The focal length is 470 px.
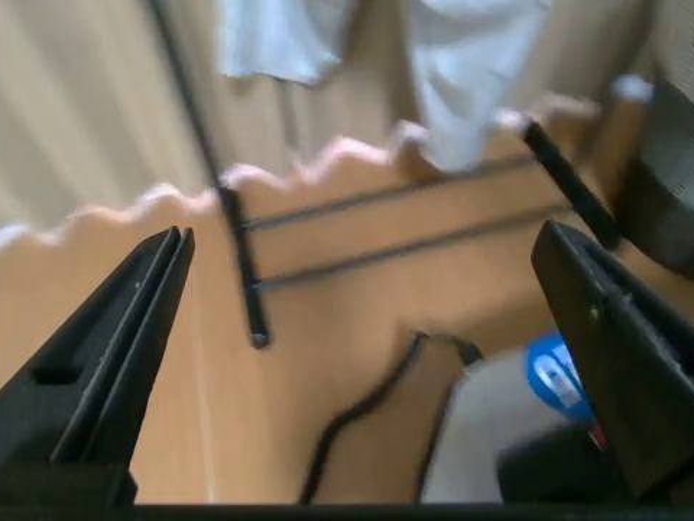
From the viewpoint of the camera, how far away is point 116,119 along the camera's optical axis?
94.0cm

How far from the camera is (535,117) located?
120.8 centimetres

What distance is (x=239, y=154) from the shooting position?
3.629 feet

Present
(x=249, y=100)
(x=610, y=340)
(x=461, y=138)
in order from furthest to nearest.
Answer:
1. (x=249, y=100)
2. (x=461, y=138)
3. (x=610, y=340)

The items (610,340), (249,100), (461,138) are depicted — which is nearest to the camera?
(610,340)

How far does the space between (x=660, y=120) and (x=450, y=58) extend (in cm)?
47.1

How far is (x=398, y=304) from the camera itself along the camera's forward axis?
37.64 inches

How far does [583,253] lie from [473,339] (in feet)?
2.60

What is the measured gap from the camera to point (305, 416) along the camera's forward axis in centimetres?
85.2

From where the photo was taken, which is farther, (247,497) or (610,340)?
(247,497)

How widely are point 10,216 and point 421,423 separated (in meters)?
0.99

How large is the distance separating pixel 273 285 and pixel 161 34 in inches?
20.61

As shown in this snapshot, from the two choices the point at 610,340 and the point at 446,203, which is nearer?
the point at 610,340

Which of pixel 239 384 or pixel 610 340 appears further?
pixel 239 384

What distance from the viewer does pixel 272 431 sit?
84.0 centimetres

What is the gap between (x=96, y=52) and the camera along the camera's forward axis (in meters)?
0.83

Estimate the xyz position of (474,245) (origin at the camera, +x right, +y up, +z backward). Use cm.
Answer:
(27.1, 3.3, -102.2)

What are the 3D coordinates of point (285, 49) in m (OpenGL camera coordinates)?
(-0.112, 0.380, -0.851)

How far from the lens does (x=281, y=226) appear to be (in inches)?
41.62

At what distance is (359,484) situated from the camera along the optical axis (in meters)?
0.80

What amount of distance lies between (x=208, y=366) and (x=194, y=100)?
19.34 inches

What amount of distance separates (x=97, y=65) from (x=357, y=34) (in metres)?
0.49

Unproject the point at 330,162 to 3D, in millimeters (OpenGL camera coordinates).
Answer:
(-42, 236, -1144)
